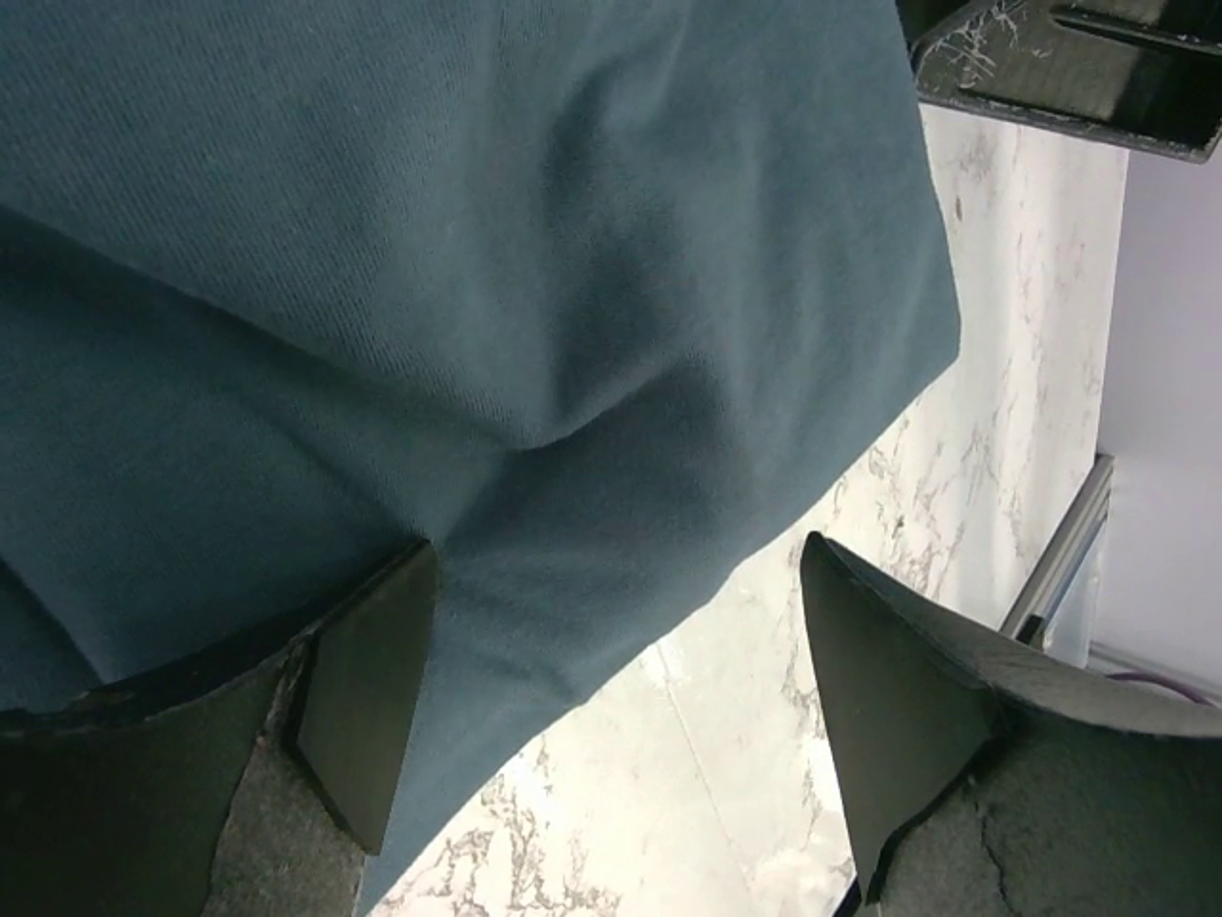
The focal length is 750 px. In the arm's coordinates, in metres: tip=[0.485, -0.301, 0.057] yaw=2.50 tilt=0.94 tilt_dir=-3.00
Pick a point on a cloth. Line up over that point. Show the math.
Cloth: pixel (548, 287)
Spot straight below the gripper: (581, 542)
Gap right in the image ~ -0.008 m
Gap up in the image ~ 0.053 m
Image right, in the arm's axes = (cos(yaw), sin(yaw)) = (cos(2.50), sin(2.50)) = (-0.801, 0.598)
Image up, in the arm's axes = (-sin(yaw), cos(yaw)) = (-0.598, -0.801)
Move = gap right * image right + gap up * image up = -0.008 * (-0.801, 0.598) + 0.053 * (-0.598, -0.801) = (-0.025, -0.047) m
Target = tip + move = (0.485, -0.301) + (-0.025, -0.047) = (0.460, -0.348) m
Length of the move = sqrt((-0.025)**2 + (-0.047)**2) = 0.053 m
Lined up before the move (within 0.02 m)? 0.053 >= 0.02, so no
